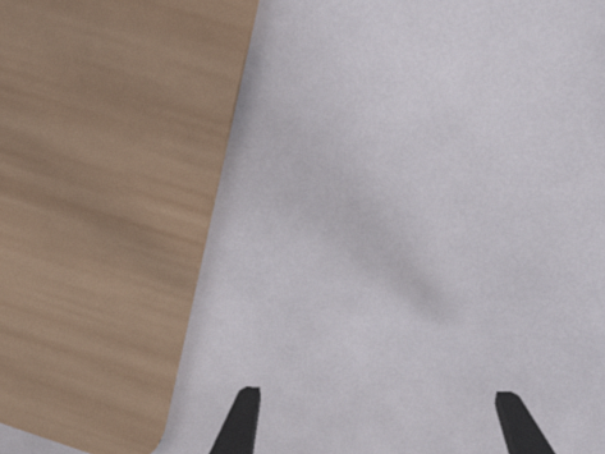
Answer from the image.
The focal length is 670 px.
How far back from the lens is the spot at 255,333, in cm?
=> about 16.9 cm
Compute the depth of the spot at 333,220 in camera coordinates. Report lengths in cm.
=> about 15.5 cm
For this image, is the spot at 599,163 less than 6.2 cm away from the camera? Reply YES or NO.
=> NO
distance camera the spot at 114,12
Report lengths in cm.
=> about 14.4 cm
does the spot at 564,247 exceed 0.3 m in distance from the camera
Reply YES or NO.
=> NO
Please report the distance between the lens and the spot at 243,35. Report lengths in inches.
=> about 5.6 in
